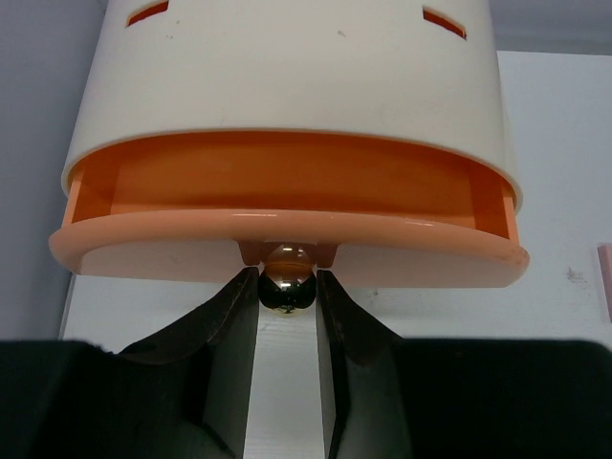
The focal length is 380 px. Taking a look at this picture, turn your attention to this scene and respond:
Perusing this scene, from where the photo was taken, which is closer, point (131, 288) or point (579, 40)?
point (131, 288)

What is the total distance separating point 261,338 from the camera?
34.1cm

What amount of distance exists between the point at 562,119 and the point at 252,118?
0.42 metres

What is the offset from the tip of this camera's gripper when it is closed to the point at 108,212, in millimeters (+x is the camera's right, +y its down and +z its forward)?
(-80, -27, 15)

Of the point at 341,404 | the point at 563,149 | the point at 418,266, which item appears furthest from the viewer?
the point at 563,149

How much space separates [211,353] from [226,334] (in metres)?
0.01

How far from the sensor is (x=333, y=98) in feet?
0.38

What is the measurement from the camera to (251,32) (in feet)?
0.40

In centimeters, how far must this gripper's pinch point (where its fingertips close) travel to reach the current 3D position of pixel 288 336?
20.6

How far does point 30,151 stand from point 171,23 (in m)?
0.28

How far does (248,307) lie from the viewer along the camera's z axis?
0.12 meters

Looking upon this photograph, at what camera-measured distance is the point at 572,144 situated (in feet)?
1.28

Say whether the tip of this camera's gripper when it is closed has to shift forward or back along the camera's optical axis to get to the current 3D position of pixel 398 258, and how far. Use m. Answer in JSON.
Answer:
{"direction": "back", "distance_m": 0.025}

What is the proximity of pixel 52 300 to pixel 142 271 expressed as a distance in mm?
269

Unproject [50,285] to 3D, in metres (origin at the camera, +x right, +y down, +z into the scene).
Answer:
(-0.245, 0.049, 0.359)

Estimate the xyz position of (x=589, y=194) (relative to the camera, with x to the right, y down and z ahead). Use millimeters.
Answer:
(291, -41, 374)

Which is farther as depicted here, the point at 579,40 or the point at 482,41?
the point at 579,40

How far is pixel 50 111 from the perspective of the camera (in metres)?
0.36

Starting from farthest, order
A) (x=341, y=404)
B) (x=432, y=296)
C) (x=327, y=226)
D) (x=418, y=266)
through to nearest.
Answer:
(x=432, y=296), (x=418, y=266), (x=327, y=226), (x=341, y=404)

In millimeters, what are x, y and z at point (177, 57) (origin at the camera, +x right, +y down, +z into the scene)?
(-42, -59, 124)

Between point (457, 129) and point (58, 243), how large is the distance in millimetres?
143

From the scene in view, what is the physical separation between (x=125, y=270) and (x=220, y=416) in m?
0.10

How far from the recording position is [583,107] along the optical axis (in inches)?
15.80

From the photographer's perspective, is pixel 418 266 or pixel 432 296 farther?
pixel 432 296

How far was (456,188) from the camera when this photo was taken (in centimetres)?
17.5

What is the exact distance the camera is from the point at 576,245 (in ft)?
1.18

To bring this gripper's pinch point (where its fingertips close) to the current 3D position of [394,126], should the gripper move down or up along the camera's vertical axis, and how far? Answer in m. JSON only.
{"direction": "up", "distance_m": 0.051}
